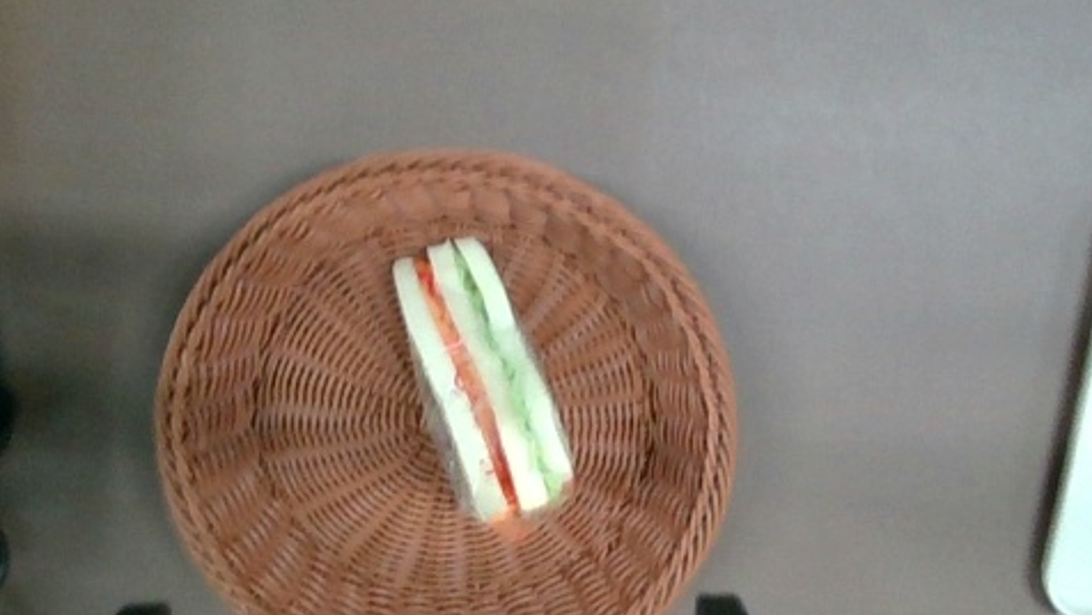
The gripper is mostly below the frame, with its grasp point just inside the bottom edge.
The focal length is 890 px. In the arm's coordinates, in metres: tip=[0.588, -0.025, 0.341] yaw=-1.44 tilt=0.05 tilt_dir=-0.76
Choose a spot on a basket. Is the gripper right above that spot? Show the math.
Basket: at (281, 444)
Spot straight below the gripper: (510, 354)
Gap right in the image ≈ -0.128 m
Gap up in the image ≈ -0.062 m
Image right, in the arm's axes = (cos(yaw), sin(yaw)) = (cos(-1.44), sin(-1.44)) = (0.130, -0.991)
Image up, in the arm's axes = (-sin(yaw), cos(yaw)) = (0.991, 0.130)
Move = gap right · image right + gap up · image up = -0.128 · (0.130, -0.991) + (-0.062) · (0.991, 0.130) = (-0.078, 0.119) m
Target = tip + move = (0.588, -0.025) + (-0.078, 0.119) = (0.510, 0.094) m
Length of the move = √((-0.078)² + 0.119²) = 0.142 m
Lined up (within 0.02 m)? 0.142 ≥ 0.02, so no
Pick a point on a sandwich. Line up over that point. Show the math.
Sandwich: at (482, 377)
Spot straight below the gripper: (510, 354)
Gap right in the image ≈ -0.012 m
Gap up in the image ≈ -0.010 m
Image right, in the arm's axes = (cos(yaw), sin(yaw)) = (cos(-1.44), sin(-1.44)) = (0.130, -0.991)
Image up, in the arm's axes = (-sin(yaw), cos(yaw)) = (0.991, 0.130)
Move = gap right · image right + gap up · image up = -0.012 · (0.130, -0.991) + (-0.010) · (0.991, 0.130) = (-0.011, 0.011) m
Target = tip + move = (0.588, -0.025) + (-0.011, 0.011) = (0.577, -0.014) m
Length of the move = √((-0.011)² + 0.011²) = 0.016 m
Lined up before the move (within 0.02 m)? 0.016 < 0.02, so yes
